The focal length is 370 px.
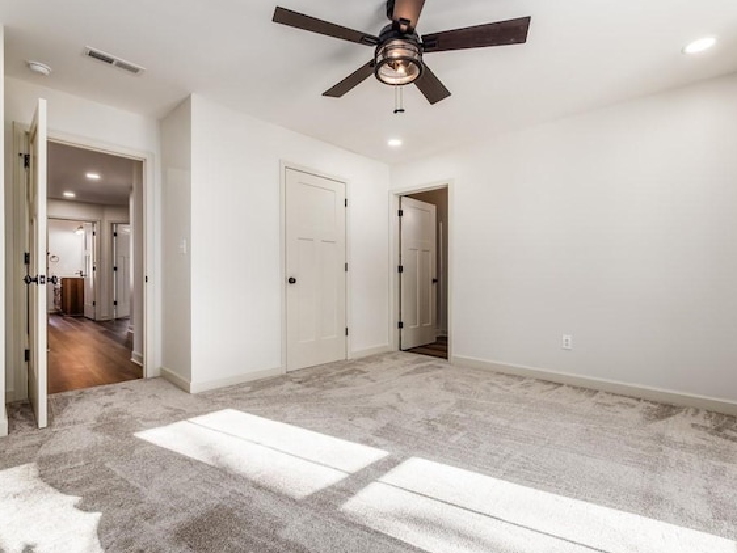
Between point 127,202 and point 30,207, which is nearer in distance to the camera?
point 30,207

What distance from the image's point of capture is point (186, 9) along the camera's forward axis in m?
2.15

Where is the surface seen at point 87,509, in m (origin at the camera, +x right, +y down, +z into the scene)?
(-1.18, 0.98, 1.53)

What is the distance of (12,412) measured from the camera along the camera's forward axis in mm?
2644

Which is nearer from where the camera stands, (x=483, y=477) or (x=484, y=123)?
(x=483, y=477)

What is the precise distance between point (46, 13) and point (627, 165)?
4232 mm

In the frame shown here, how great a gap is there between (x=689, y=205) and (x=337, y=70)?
2878 mm

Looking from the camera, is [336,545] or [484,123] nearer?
[336,545]

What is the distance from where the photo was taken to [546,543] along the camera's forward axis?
1380mm

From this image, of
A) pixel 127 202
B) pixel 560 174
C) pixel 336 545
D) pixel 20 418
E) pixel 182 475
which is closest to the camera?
pixel 336 545

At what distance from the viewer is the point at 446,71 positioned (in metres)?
2.74

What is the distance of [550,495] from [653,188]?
8.78ft

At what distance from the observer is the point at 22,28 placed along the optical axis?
2.31m

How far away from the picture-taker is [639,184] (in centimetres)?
315

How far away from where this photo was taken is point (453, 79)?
2862mm

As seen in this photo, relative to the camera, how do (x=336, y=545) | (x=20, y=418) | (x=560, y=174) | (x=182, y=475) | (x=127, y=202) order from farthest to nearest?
(x=127, y=202)
(x=560, y=174)
(x=20, y=418)
(x=182, y=475)
(x=336, y=545)

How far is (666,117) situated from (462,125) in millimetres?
1627

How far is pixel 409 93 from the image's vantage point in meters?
3.07

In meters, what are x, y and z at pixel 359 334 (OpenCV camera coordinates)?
(-0.11, 0.74, 4.66)

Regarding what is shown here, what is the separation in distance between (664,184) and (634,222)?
344 mm

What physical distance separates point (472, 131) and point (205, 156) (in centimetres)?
261

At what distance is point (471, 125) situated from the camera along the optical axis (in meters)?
3.72

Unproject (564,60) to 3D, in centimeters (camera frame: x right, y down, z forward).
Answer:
(135, -148, 262)
